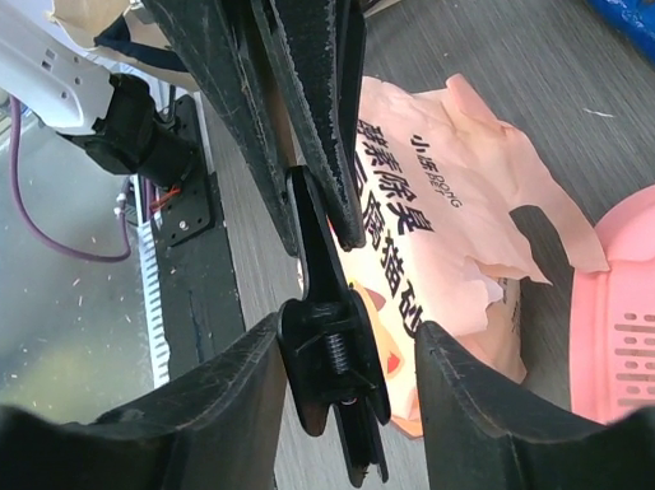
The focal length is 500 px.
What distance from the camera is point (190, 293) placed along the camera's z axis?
55.7 cm

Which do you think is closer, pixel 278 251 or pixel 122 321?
pixel 278 251

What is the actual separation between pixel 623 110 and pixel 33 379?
72.1 centimetres

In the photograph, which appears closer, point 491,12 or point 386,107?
point 386,107

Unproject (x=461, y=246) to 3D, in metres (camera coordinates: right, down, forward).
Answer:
(0.069, 0.001, 0.251)

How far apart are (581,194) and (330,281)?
32.1 centimetres

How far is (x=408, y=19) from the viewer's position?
0.52 m

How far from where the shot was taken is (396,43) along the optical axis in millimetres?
520

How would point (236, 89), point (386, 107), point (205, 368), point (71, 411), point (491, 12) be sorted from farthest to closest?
point (71, 411) → point (491, 12) → point (386, 107) → point (236, 89) → point (205, 368)

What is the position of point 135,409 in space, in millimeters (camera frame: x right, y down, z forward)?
(-31, 26, 80)

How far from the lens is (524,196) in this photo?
0.32m

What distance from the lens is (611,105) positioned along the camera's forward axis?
391 millimetres

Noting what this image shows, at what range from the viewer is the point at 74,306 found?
0.65 m

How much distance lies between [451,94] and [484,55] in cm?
14.7

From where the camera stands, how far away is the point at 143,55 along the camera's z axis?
42.4 centimetres

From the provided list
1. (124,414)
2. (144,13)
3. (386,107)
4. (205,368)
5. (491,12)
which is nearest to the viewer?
(124,414)

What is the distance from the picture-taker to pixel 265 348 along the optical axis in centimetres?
11.8

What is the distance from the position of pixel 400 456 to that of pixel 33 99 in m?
0.43

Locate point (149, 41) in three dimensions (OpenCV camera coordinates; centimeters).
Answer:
(-14.5, -16.7, 42.5)

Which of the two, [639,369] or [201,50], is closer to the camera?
[201,50]

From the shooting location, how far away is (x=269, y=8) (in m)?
0.12

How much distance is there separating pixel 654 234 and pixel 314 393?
0.22 m

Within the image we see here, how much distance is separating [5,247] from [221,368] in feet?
2.68
